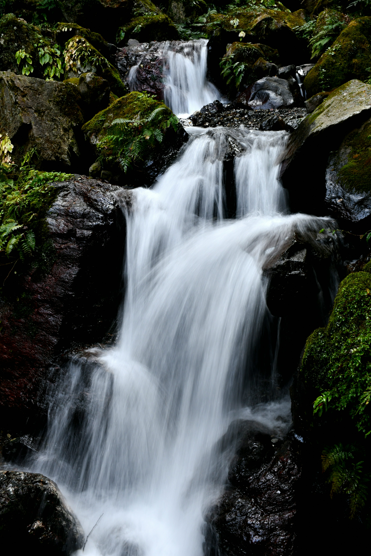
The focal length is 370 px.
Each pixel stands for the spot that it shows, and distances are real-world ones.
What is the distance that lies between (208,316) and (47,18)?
426 inches

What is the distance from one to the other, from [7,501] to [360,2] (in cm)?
1090

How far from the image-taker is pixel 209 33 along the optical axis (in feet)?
37.7

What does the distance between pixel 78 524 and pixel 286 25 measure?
38.5 ft

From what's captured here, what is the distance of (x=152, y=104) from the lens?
614cm

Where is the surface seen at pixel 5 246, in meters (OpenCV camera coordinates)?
(-1.94, -0.35, 4.01)

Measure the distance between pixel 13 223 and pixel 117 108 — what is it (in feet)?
10.8

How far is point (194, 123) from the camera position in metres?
8.04

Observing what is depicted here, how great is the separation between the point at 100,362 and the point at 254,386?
162 cm

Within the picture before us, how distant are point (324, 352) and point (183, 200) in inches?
143

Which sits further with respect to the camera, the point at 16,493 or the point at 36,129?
the point at 36,129

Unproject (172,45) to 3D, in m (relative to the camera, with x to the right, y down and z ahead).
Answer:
(-0.37, -6.47, 9.97)

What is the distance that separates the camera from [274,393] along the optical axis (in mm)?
3867

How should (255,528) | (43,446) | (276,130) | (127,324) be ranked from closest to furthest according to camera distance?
(255,528) < (43,446) < (127,324) < (276,130)

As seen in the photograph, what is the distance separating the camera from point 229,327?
4.08 metres

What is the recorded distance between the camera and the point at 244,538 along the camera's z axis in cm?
280

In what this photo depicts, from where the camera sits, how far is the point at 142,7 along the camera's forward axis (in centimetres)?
1125

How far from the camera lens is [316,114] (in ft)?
16.5

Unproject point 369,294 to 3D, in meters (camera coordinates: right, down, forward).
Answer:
(1.28, 0.11, 2.60)

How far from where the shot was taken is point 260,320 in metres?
4.00

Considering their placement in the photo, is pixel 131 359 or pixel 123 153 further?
pixel 123 153

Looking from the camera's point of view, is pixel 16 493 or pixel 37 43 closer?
pixel 16 493

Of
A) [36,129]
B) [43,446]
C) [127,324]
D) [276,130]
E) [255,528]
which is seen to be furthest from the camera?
[276,130]
